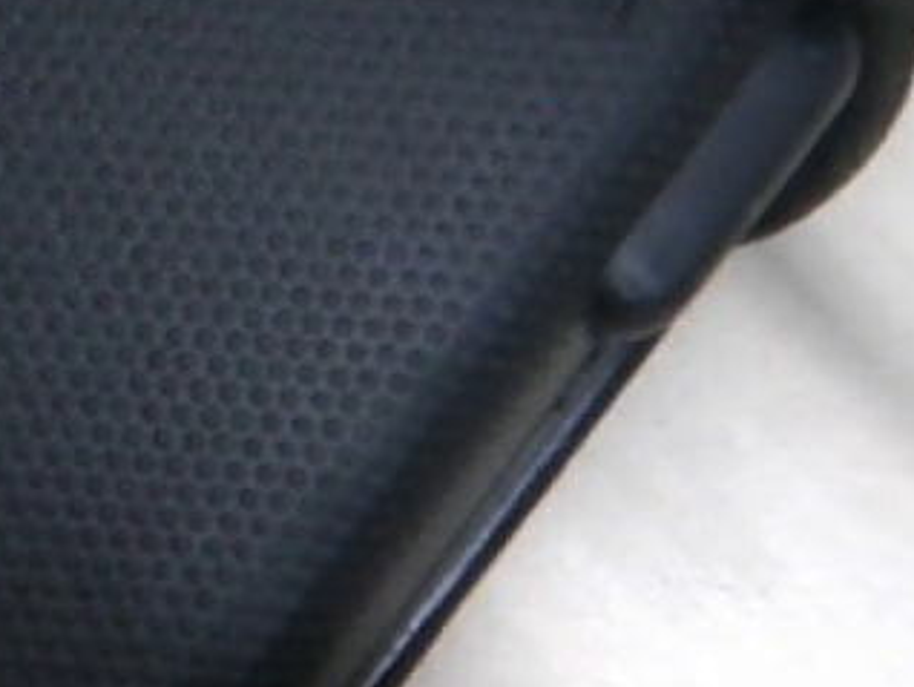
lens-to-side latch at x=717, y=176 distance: 10.5cm
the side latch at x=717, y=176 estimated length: 2.9cm
